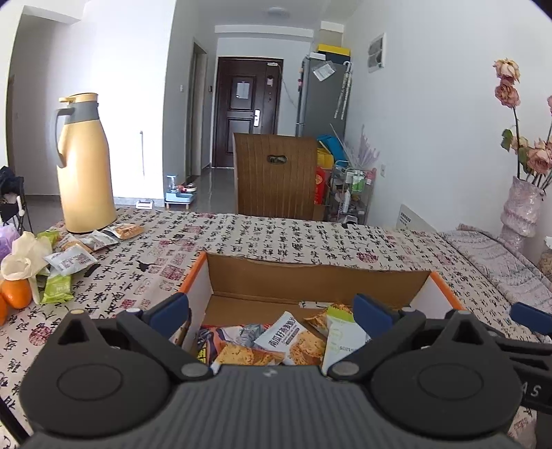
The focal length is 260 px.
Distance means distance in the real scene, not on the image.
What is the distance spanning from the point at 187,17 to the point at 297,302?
131.64 inches

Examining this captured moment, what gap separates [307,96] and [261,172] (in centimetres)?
204.0

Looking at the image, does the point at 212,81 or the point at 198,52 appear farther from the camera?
the point at 212,81

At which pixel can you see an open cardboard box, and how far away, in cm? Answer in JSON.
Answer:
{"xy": [311, 280], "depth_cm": 33.2}

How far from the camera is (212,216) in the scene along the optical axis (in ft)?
2.029

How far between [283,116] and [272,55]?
117.8 cm

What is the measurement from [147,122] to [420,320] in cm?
281.5

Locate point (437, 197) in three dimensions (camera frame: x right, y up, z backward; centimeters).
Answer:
(84.1, 17.2, -110.2)

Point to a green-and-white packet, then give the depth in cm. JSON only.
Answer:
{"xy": [342, 340], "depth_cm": 24.9}

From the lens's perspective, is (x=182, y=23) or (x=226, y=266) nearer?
(x=226, y=266)

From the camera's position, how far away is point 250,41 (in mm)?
3622

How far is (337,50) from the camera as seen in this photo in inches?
97.20

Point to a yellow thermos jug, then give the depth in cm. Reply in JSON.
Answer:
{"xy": [85, 166], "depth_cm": 42.7}

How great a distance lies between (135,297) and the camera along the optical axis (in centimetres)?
32.2

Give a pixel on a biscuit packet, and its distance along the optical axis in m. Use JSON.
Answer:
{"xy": [293, 340], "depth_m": 0.252}

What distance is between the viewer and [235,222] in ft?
1.928

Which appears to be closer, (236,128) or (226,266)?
(226,266)

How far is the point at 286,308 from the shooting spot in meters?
0.338

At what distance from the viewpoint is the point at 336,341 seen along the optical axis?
24.8 cm

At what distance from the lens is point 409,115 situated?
135.1 cm

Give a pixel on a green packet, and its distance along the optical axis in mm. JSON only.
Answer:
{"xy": [57, 288], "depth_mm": 274}

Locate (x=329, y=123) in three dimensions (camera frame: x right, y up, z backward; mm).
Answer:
(667, 1241, -2755)
